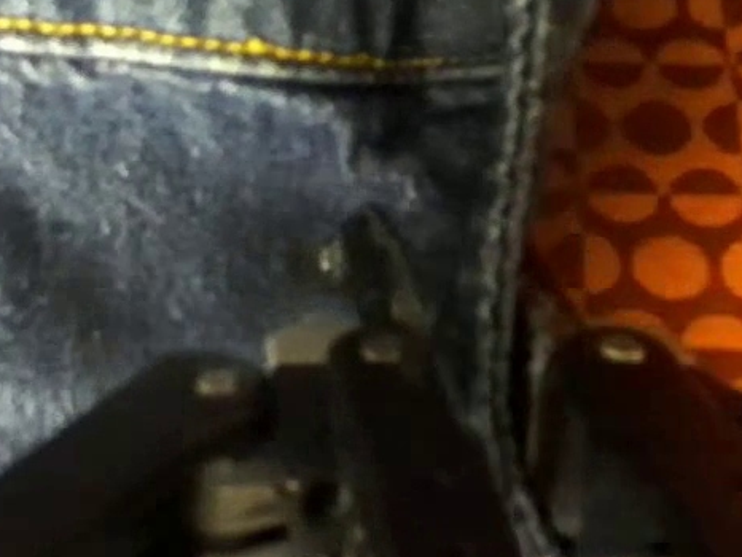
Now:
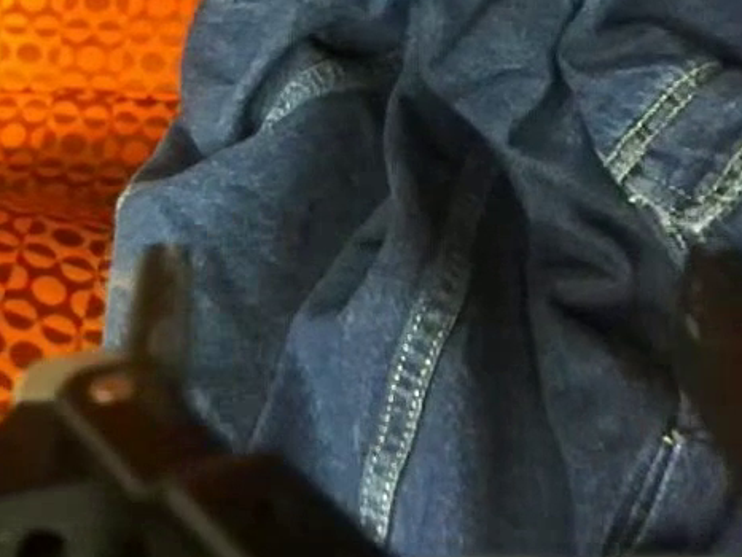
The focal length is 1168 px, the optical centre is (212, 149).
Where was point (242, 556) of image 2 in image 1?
on the gripper
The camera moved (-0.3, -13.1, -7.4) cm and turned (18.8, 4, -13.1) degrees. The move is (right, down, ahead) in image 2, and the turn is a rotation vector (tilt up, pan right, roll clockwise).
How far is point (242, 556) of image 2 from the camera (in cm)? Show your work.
Match in image 1: it moves with the camera, so can't triangulate
Depth: about 8.9 cm
